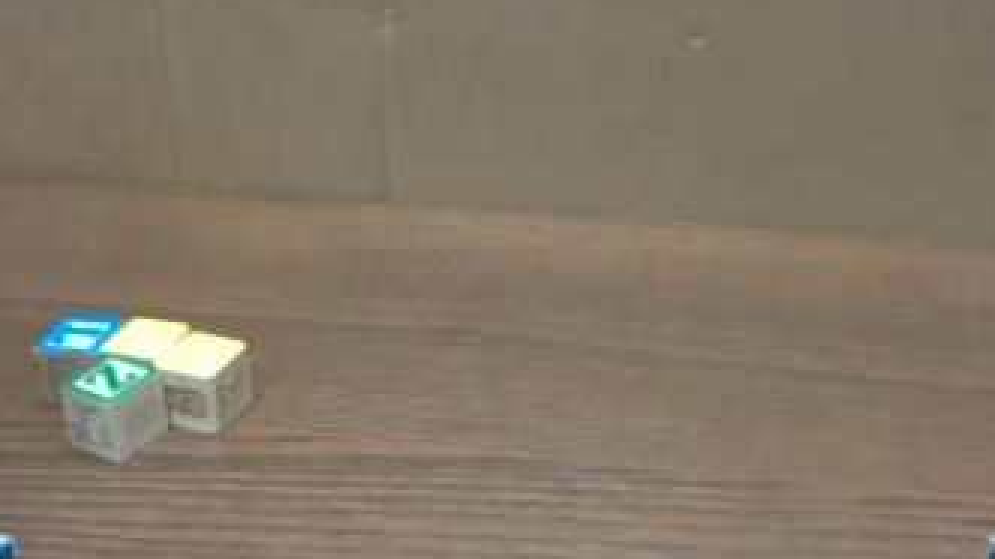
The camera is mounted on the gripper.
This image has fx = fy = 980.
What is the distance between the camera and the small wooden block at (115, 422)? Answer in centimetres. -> 39.9 cm.
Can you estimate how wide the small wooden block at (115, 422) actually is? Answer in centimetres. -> 3.9 cm.
